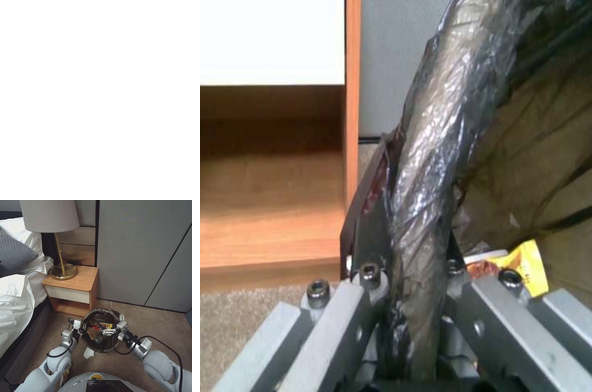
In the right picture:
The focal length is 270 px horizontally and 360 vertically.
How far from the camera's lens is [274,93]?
0.552 metres

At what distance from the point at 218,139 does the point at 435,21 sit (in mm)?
473

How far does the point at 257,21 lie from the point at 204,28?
3.5cm

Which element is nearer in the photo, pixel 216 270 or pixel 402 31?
pixel 216 270

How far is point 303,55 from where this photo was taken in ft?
0.617

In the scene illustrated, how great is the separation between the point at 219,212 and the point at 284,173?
121 mm

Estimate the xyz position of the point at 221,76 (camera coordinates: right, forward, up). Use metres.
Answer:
(-0.128, 0.186, 0.066)

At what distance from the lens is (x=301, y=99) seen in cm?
57.1

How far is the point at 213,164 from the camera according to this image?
0.478 meters

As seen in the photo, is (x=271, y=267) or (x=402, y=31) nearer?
(x=271, y=267)

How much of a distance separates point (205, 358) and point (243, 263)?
11.0 centimetres

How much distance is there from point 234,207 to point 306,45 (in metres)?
0.336

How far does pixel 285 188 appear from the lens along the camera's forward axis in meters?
0.471

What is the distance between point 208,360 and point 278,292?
0.377 feet

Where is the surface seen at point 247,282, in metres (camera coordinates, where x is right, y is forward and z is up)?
(-0.239, 0.414, -0.106)

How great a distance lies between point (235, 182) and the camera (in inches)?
18.11

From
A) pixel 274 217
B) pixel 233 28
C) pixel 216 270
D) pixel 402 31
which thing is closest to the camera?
pixel 233 28

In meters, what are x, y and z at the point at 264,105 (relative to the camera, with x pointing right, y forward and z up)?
(-0.284, 0.561, 0.147)

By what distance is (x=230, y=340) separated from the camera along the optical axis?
37.5 cm

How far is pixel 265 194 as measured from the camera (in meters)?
0.454

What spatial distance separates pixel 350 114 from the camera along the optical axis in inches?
10.41

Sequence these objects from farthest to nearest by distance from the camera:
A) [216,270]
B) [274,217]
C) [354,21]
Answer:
[274,217] > [216,270] > [354,21]

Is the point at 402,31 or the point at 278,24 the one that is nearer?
the point at 278,24
